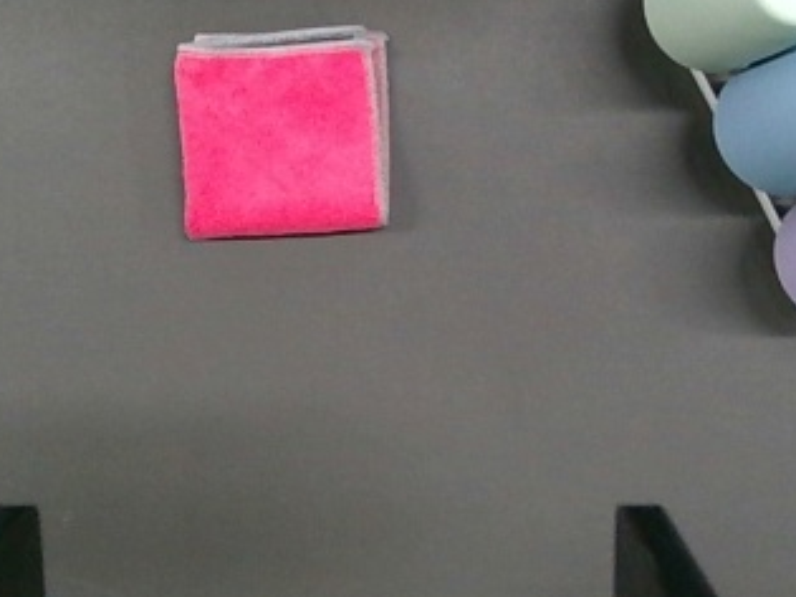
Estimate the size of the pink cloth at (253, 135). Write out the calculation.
True span ≈ 12.3 cm
Edges: (181, 139), (388, 128)
Span in the image = sqrt((388 - 181)^2 + (139 - 128)^2) = 207 px
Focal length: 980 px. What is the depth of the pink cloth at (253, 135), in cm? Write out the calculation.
Distance = focal length * true span / span in the image = 980 * 12.3 / 207 = 58.2 cm
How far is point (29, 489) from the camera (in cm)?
61.5
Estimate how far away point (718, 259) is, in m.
0.594
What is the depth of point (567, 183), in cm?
59.5
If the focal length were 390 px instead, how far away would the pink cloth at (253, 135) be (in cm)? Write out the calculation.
Distance = focal length * true span / span in the image = 390 * 12.3 / 207 = 23.2 cm
